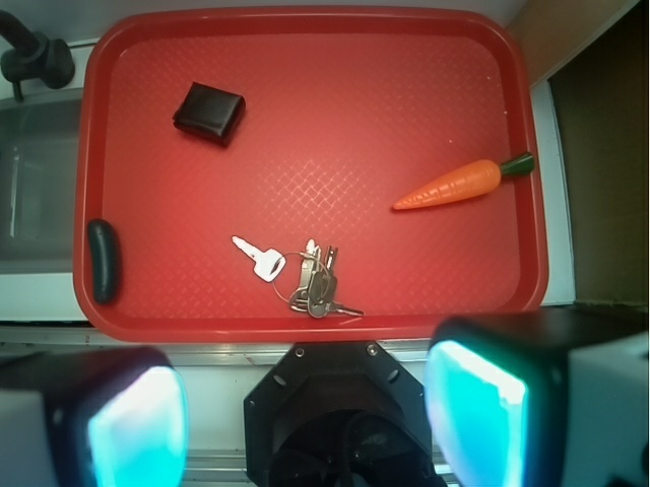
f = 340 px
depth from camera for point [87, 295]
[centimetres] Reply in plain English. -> The range from the camera to point [87, 295] is 27.7 centimetres.
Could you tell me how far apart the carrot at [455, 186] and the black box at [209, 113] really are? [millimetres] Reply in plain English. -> The Euclidean distance from the carrot at [455, 186] to the black box at [209, 113] measures 220 millimetres.
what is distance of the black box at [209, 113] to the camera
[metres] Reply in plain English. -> The black box at [209, 113] sits 0.284 metres from the camera.
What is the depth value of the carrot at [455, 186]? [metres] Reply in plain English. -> The distance from the camera to the carrot at [455, 186] is 0.284 metres.
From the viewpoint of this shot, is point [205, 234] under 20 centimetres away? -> No.
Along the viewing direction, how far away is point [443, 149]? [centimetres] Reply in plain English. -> Point [443, 149] appears at a camera distance of 30.5 centimetres.
